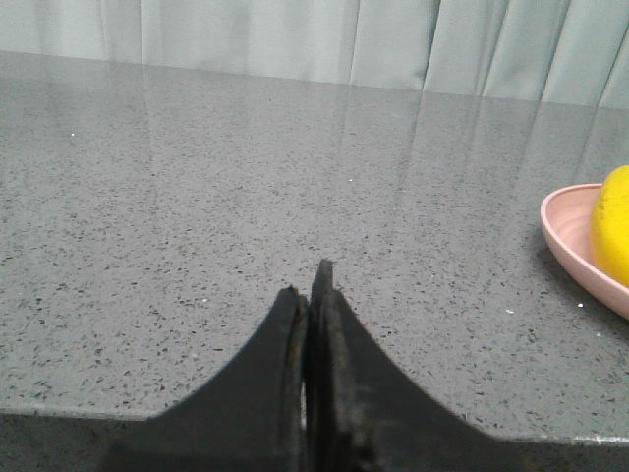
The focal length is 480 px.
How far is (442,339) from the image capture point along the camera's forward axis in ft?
0.767

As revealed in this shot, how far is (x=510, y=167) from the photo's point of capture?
47.4cm

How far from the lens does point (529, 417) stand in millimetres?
196

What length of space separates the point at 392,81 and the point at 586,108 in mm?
303

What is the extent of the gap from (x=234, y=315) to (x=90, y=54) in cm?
64.9

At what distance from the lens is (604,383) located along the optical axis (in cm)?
21.7

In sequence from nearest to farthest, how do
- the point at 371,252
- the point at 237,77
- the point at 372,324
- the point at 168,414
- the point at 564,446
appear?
the point at 168,414 → the point at 564,446 → the point at 372,324 → the point at 371,252 → the point at 237,77

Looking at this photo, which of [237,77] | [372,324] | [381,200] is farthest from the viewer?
[237,77]

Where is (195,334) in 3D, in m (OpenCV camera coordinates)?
(-0.055, 0.055, 0.221)

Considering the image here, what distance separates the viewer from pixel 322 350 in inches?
3.86

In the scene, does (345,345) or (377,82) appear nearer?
(345,345)

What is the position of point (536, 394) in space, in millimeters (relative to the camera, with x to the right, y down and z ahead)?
(94, 77, 208)

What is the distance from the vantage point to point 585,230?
0.330 m

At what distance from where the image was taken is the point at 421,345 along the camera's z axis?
229 mm

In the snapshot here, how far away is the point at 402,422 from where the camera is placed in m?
0.065

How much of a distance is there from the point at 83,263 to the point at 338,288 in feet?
0.458

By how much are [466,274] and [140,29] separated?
0.637 metres

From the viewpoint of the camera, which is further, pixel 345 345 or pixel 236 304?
pixel 236 304

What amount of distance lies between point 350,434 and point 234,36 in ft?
2.427

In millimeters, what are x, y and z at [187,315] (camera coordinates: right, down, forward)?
(-62, 49, 233)

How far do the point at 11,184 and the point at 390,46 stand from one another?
1.851 feet

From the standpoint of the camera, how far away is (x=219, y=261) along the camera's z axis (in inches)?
10.90

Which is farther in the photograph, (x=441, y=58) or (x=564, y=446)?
(x=441, y=58)
